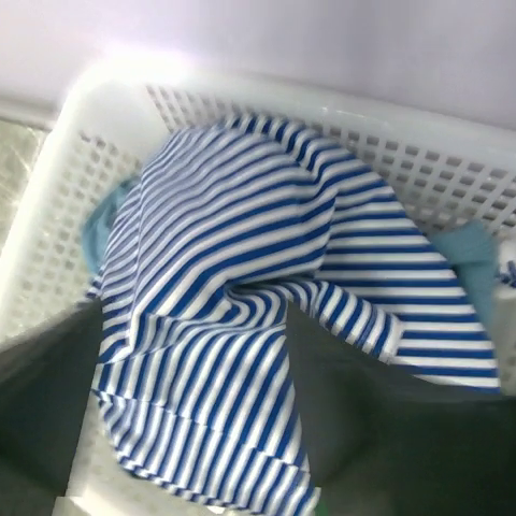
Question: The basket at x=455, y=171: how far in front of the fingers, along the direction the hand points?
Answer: approx. 9.5 cm

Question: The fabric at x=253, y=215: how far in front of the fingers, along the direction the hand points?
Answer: approx. 6.7 cm

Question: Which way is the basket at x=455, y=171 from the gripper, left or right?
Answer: right

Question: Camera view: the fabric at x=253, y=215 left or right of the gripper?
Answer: right

